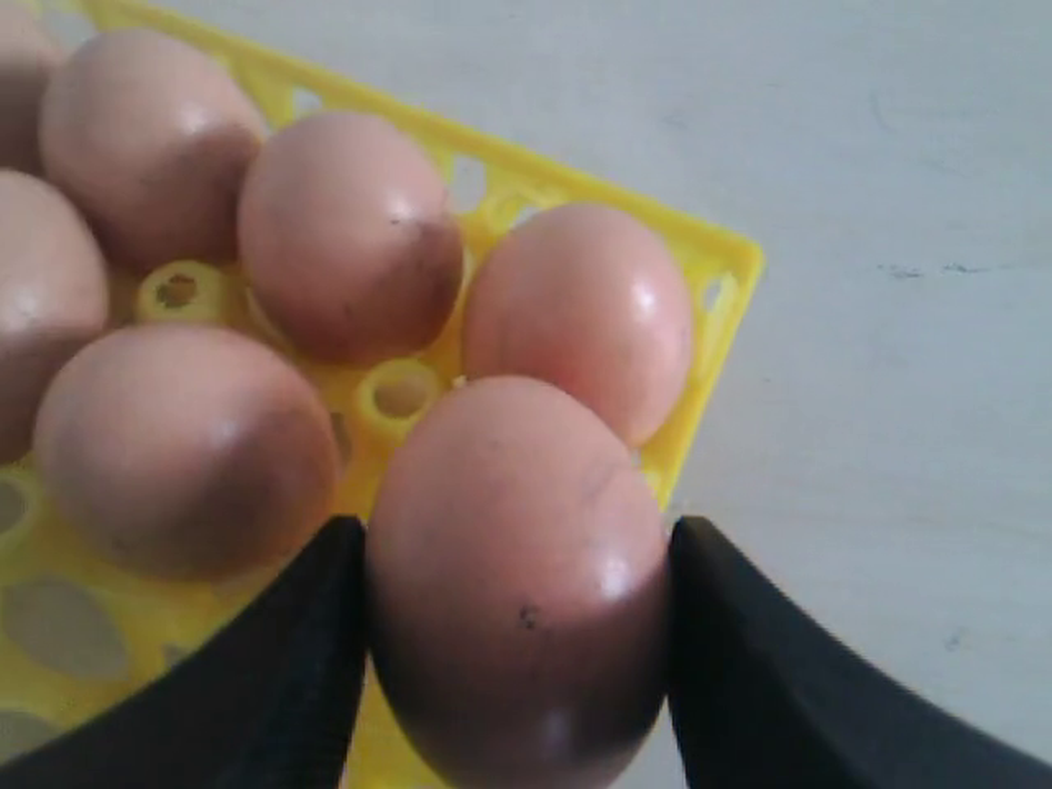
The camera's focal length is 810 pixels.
The brown egg lies at roughly 88 millimetres from the camera.
Side to side, the width of one of the seated eggs is about 39 millimetres.
